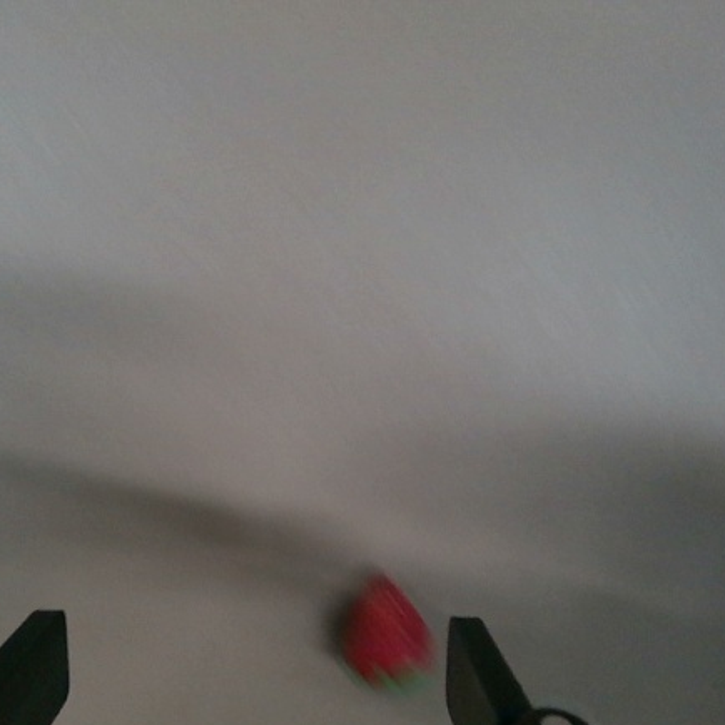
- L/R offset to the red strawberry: Right by 4.0 cm
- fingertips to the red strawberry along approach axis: 4.8 cm
